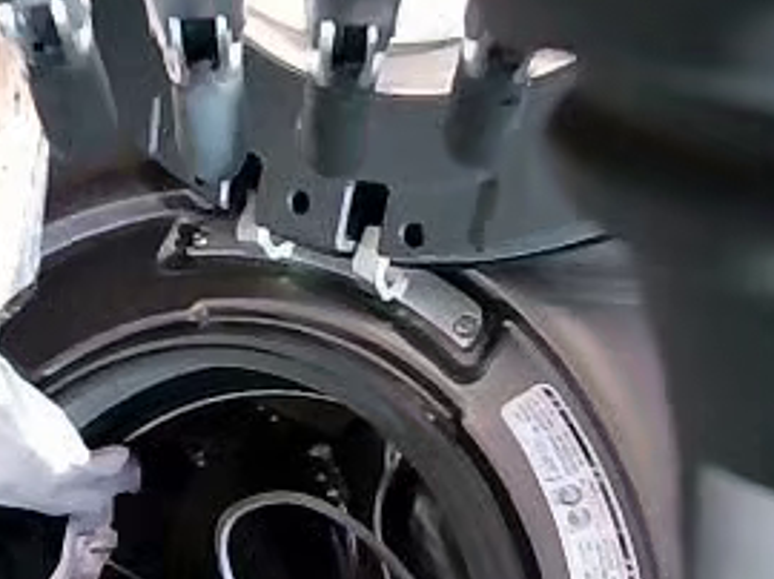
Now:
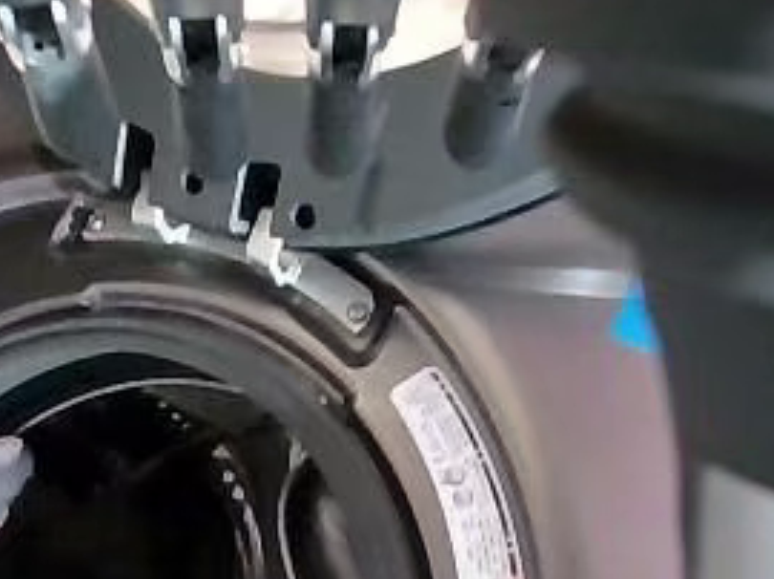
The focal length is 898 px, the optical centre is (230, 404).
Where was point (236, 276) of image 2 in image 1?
[340, 291]
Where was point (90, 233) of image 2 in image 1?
[195, 250]
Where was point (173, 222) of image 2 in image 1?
[278, 239]
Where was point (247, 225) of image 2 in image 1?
[354, 242]
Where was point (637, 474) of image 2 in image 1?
hidden
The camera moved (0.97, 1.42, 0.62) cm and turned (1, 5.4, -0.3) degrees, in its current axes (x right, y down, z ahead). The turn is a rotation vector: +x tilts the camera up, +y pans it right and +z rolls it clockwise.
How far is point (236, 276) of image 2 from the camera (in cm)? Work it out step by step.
Same point in image 1: (340, 291)
Lens distortion: small
With the camera's turn undone = (340, 291) rotated by (-1, -5.4, 0.3) degrees = (255, 308)
Disparity in y = 308 − 276 = 32 px
Pixels from centre = 308 − 404 = -96 px
Depth = (focal length × move down − pixels from centre × move ahead) ÷ disparity = (898 × 1.42 − (-96) × 0.62) ÷ 32 = (1275.16 − (-59.52)) ÷ 32 = 1334.68 ÷ 32 = 41.7 cm
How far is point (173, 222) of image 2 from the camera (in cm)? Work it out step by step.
Same point in image 1: (278, 239)
Lens distortion: small
With the camera's turn undone = (278, 239) rotated by (-1, -5.4, 0.3) degrees = (194, 255)
Disparity in y = 255 − 222 = 33 px
Pixels from centre = 255 − 404 = -149 px
Depth = (focal length × move down − pixels from centre × move ahead) ÷ disparity = (898 × 1.42 − (-149) × 0.62) ÷ 33 = (1275.16 − (-92.38)) ÷ 33 = 1367.54 ÷ 33 = 41.4 cm
